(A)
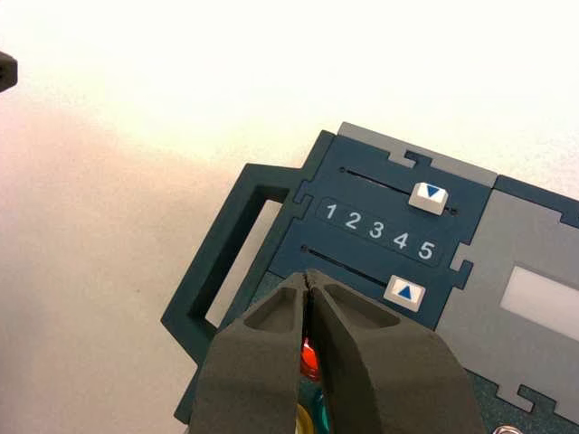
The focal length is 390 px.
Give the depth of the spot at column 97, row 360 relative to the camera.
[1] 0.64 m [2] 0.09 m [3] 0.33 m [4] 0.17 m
3
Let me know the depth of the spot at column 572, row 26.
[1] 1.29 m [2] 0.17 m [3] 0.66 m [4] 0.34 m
4
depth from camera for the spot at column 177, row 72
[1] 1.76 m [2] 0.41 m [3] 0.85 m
2
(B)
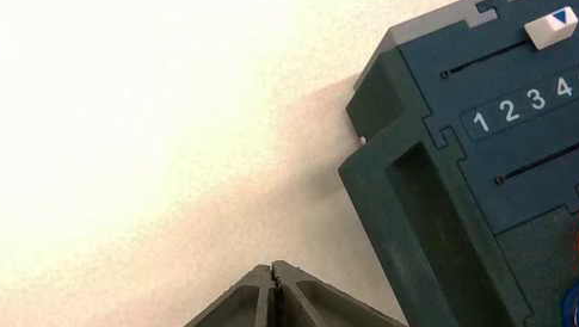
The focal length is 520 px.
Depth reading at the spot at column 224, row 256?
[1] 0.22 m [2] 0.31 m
2
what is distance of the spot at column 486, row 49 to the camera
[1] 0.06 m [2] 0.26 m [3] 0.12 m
2
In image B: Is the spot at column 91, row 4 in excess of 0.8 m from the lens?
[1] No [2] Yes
1
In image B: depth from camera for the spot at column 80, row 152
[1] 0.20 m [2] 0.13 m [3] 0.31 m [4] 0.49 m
3
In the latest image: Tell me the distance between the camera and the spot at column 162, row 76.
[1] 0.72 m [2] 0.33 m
2
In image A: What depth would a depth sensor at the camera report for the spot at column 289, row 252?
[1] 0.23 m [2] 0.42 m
1
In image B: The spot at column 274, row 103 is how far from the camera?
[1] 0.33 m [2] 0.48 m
1
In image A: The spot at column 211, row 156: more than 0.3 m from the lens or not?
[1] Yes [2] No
1
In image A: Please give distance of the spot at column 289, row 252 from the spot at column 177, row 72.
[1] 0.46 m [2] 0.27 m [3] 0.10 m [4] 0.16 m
2
